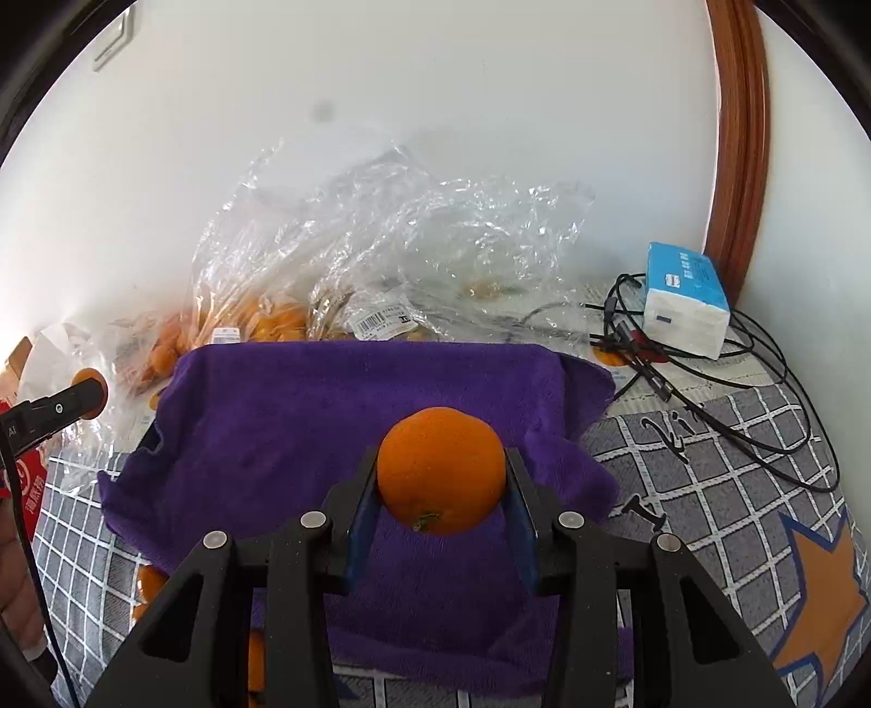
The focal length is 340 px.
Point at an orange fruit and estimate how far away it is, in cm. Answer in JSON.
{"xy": [440, 468], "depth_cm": 9.0}
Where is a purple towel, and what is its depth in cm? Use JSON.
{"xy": [258, 426], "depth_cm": 24.3}
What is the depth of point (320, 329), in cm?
28.4
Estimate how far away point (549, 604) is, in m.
0.130
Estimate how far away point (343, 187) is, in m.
0.289
